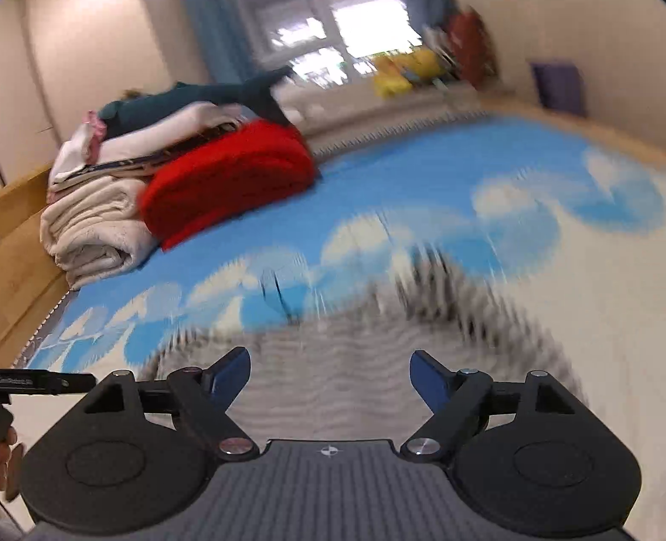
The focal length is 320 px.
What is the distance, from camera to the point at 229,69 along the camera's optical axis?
171.6cm

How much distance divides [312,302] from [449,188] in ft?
1.318

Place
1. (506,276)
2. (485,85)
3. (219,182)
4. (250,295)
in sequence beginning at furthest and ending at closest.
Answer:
(485,85), (219,182), (250,295), (506,276)

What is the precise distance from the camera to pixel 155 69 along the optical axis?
1180 millimetres

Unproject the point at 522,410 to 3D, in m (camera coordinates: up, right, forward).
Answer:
(-0.035, 0.048, 0.065)

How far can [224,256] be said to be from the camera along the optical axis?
733 mm

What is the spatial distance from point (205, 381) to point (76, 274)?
1.336 meters

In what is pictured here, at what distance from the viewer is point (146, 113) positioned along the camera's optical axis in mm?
914

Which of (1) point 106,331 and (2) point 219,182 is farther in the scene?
(2) point 219,182

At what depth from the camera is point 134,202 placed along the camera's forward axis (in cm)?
91.0

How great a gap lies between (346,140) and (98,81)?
1.393m

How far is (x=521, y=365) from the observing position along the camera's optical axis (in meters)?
0.268

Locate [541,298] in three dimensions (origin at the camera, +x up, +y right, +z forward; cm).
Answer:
(-3.2, 25.3, 32.6)

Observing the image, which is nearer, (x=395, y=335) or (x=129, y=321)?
(x=395, y=335)

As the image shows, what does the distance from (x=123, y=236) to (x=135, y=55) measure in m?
1.099

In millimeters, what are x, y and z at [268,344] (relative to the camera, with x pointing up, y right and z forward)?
(-96, -85, 406)

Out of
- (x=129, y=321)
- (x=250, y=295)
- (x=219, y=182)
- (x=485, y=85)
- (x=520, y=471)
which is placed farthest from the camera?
(x=485, y=85)

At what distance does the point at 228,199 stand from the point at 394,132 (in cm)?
73.6

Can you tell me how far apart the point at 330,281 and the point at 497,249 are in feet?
0.859

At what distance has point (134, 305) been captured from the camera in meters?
0.713

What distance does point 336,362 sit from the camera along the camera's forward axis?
1.122 feet

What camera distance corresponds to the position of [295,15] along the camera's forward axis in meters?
1.773
